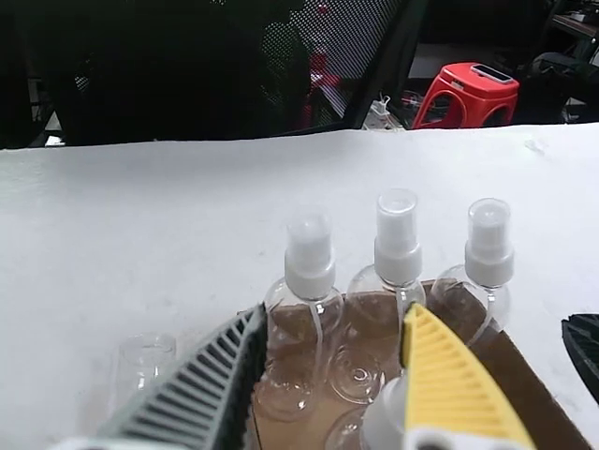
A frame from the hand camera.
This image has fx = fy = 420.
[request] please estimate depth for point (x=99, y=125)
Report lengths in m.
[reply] Approximately 0.55m.
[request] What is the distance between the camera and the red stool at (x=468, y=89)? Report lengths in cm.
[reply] Approximately 145cm.
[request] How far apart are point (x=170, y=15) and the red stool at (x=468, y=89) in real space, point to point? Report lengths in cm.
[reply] Approximately 128cm.
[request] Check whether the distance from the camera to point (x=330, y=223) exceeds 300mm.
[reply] Yes.
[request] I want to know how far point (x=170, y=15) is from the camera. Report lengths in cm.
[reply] Approximately 42cm.
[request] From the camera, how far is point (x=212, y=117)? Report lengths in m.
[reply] Approximately 0.55m.
